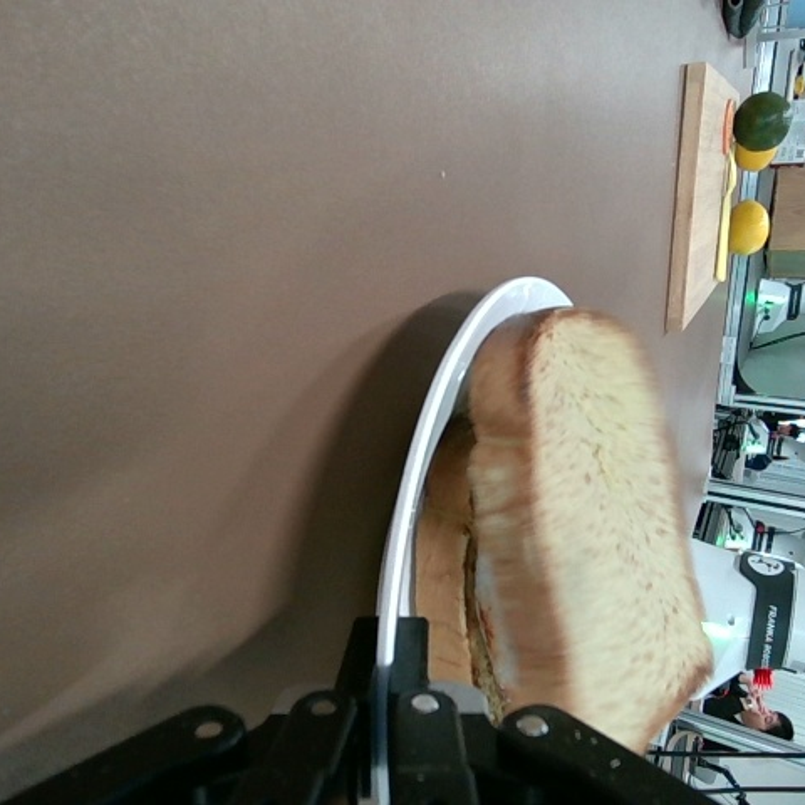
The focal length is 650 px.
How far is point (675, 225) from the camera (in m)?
0.602
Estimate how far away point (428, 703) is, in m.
0.117
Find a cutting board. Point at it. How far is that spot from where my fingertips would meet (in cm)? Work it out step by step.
Where the fingertips would meet: at (388, 655), depth ≈ 16.4 cm
Cutting board: at (701, 160), depth ≈ 60.2 cm
Forward = object depth - fingertip depth = 60.2 - 16.4 = 43.8 cm
Right of the fingertips ≈ 26.4 cm
Down from the fingertips ≈ -29.6 cm
Distance = √(forward² + right² + down²) = √(43.8² + 26.4² + (-29.6)²) = 59.1 cm
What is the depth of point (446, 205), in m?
0.202
